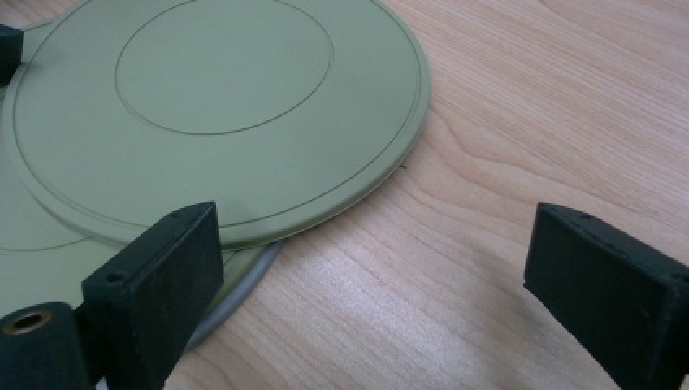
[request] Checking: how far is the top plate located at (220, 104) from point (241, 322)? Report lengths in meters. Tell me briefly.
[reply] 0.075 meters
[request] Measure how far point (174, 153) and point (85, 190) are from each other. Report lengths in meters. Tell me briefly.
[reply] The distance is about 0.029 meters.
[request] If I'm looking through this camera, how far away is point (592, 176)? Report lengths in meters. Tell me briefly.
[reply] The depth is 0.127 meters.
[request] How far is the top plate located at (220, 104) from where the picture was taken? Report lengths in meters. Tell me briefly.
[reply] Approximately 0.127 meters.
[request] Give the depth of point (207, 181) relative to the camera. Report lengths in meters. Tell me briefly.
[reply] That's 0.112 meters.
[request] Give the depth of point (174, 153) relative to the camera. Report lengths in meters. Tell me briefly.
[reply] About 0.118 meters from the camera.
